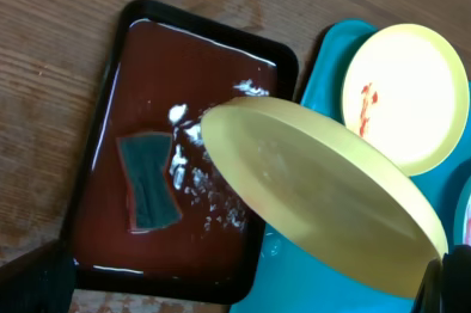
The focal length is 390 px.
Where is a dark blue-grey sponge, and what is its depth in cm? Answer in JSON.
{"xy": [150, 183], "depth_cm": 39.0}
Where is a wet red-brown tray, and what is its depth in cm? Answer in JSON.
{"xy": [175, 63], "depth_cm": 40.3}
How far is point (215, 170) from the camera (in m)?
0.415
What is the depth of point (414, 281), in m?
0.252
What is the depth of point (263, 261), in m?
0.432
